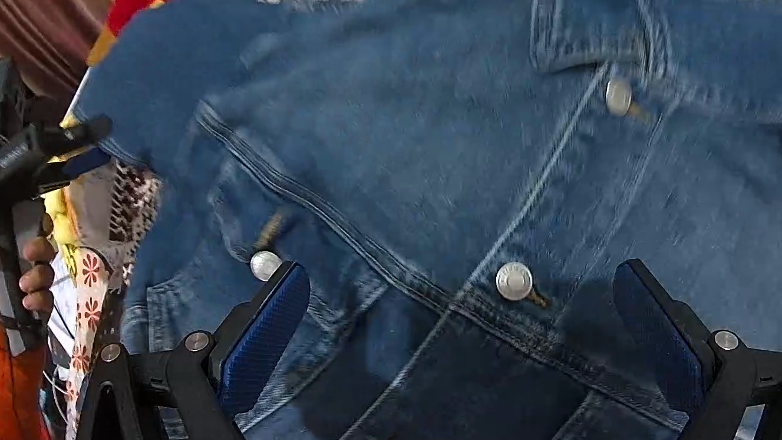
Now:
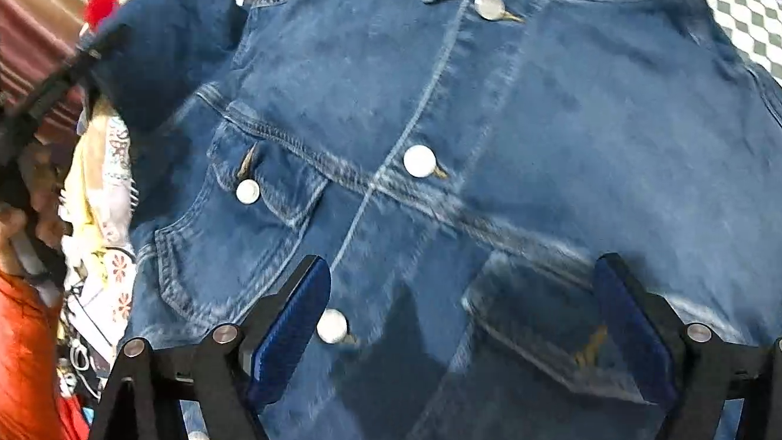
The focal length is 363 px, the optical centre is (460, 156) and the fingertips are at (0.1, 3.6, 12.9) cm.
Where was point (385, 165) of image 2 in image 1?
[470, 282]
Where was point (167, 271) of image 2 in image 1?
[159, 342]
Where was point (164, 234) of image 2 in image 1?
[158, 294]
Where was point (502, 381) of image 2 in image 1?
out of view
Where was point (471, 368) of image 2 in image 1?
out of view
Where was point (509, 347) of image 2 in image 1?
out of view
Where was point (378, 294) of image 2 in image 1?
[444, 430]
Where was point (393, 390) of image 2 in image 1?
out of view
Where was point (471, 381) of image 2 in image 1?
out of view
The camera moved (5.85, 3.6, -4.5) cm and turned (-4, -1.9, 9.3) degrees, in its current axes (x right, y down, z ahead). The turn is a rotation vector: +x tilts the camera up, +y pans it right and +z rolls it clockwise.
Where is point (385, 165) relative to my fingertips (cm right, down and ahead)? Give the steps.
Same point in image 1: (470, 282)
Lens distortion: small
Without the rotation = (470, 282) rotated by (4, 1.9, -9.3) degrees = (500, 250)
Shift in x = 500 - 385 = 115 px
Pixels from centre = 500 - 460 = 40 px
Depth = (focal length * move right - pixels from centre * move ahead) / shift = (363 * 5.85 - 40 * (-4.5)) / 115 = (2123.55 - (-180)) / 115 = 2303.55 / 115 = 20.0 cm
Right of the camera = (x - centre x) * depth / focal length = (385 - 460) * 20.0 / 363 = -4.1 cm
Down from the camera = (y - centre y) * depth / focal length = (165 - 156) * 20.0 / 363 = 0.5 cm
Offset = (right, down, depth) - fingertips = (-4.1, 0.5, 20.0) - (0.1, 3.6, 12.9) = (-4.2, -3.1, 7.1) cm
If I closed now, would that point be between the fingertips? no
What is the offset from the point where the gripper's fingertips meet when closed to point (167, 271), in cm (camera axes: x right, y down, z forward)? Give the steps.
Same point in image 1: (159, 342)
Lens distortion: too large to triangulate
Depth by eye: about 19.3 cm
Right of the camera: about -21.8 cm
Down from the camera: about 8.5 cm
Offset = (right, down, depth) - fingertips = (-21.8, 8.5, 19.3) - (0.1, 3.6, 12.9) = (-21.9, 4.9, 6.4) cm
If I closed now, would that point be between the fingertips? no
